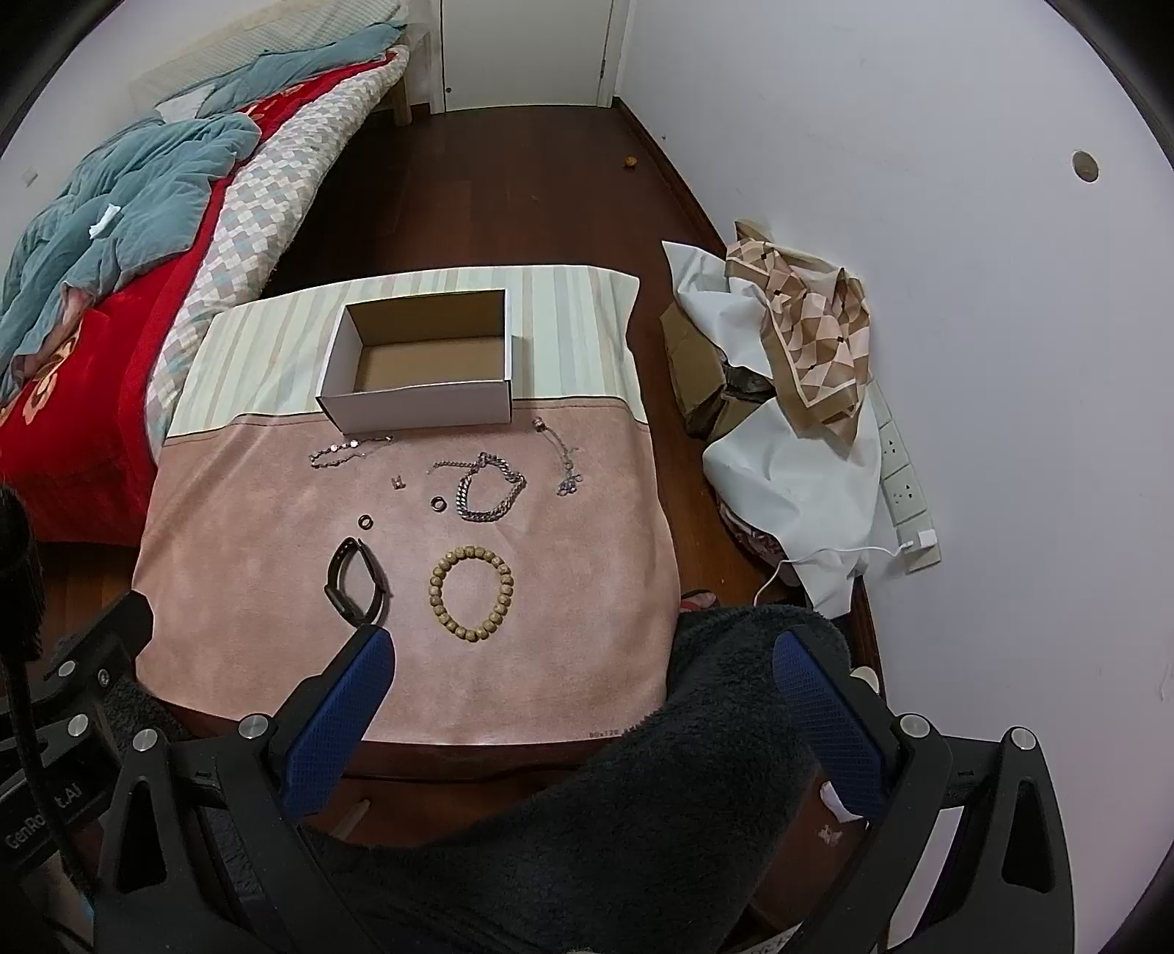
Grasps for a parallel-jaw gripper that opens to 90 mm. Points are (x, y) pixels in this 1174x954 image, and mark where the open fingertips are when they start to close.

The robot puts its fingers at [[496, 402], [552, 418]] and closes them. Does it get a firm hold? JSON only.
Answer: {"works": false, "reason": "finger_hits_object"}

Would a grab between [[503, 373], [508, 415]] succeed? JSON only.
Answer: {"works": false, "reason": "finger_hits_object"}

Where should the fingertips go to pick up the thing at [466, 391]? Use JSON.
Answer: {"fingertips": [[313, 393], [356, 386]]}

